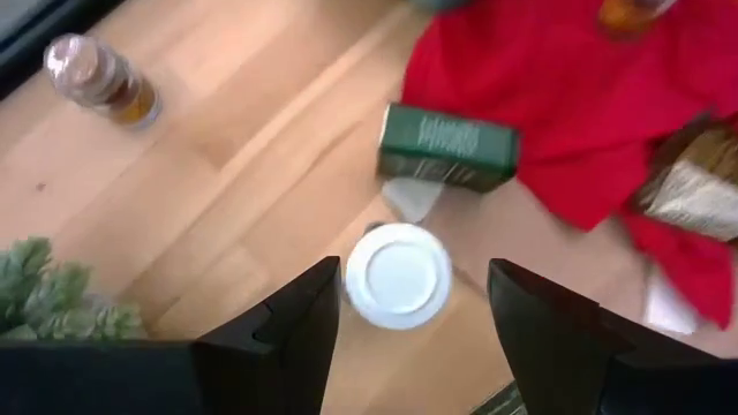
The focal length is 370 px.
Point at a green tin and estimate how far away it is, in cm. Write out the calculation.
Position in the image: (447, 146)
Edge pixels: (381, 138), (515, 161)
Apparent span = sqrt((515 - 381)**2 + (161 - 138)**2) = 136 px
True span ~ 8.0 cm
Depth = focal length * true span / apparent span = 370 * 8.0 / 136 = 21.8 cm
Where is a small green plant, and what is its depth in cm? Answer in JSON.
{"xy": [47, 287], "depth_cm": 17.8}
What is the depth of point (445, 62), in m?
0.26
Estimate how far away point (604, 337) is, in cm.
6.1
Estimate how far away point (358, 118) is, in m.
0.28
